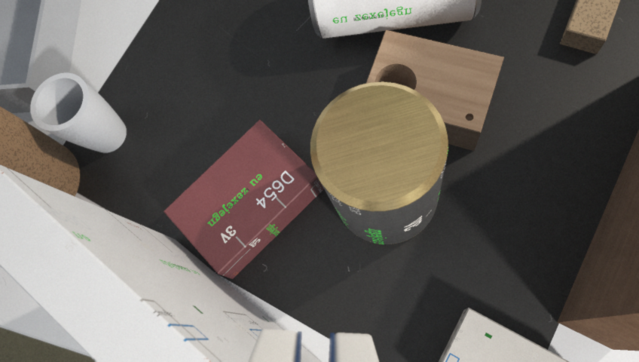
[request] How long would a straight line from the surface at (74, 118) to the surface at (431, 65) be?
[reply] Approximately 25.3 cm.
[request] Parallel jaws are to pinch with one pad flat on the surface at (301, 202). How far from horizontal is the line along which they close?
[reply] Approximately 0°.
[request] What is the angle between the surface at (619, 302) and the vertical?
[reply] Approximately 0°.
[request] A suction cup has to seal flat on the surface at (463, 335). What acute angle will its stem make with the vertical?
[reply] Approximately 0°.
